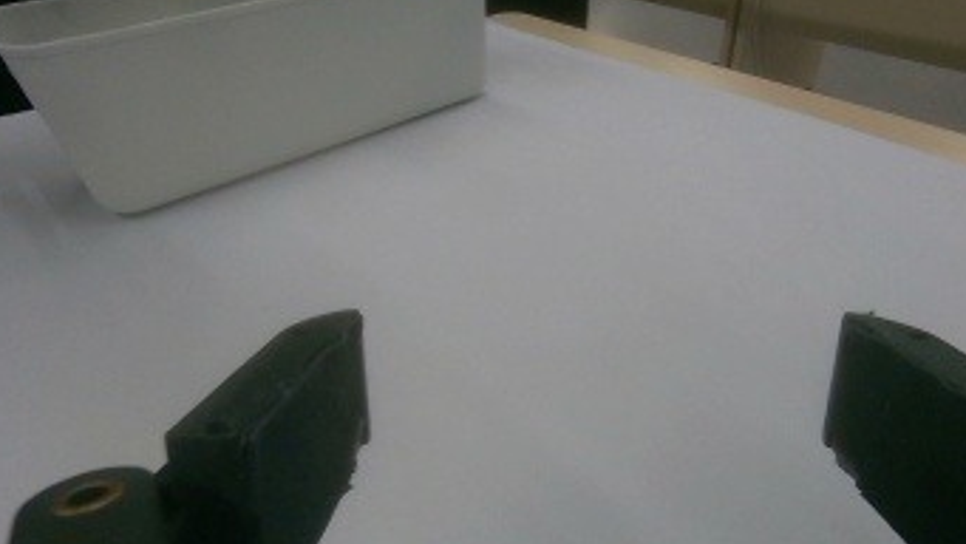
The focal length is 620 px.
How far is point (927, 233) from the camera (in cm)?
31.3
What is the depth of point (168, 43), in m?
0.327
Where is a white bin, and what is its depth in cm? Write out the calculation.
Position in the image: (264, 60)
Edges: (39, 113), (484, 41)
Apparent span = √((484 - 39)² + (113 - 41)²) = 451 px
Actual span ≈ 27.2 cm
Distance = focal length × actual span / apparent span = 620 × 27.2 / 451 = 37.4 cm
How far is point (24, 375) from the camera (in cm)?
25.9
